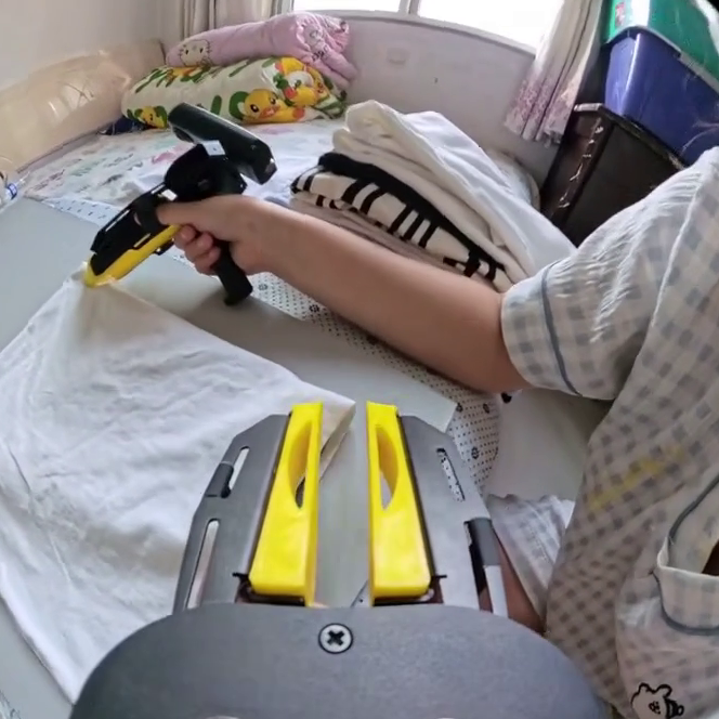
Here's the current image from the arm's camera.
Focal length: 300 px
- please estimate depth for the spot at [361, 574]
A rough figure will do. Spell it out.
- seventeen centimetres
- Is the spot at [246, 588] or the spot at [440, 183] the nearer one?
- the spot at [246, 588]
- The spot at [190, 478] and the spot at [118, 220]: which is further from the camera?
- the spot at [118, 220]
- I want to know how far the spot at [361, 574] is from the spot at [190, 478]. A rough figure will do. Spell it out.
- fourteen centimetres
